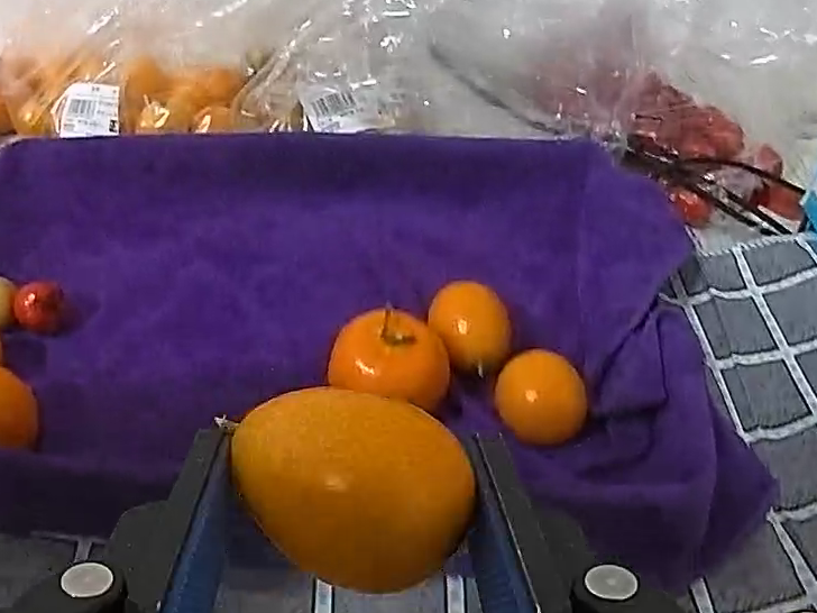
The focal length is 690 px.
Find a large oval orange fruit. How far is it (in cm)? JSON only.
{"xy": [357, 486], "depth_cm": 9.7}
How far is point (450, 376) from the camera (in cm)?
24.4
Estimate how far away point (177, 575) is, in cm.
7.9
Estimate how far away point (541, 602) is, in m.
0.073
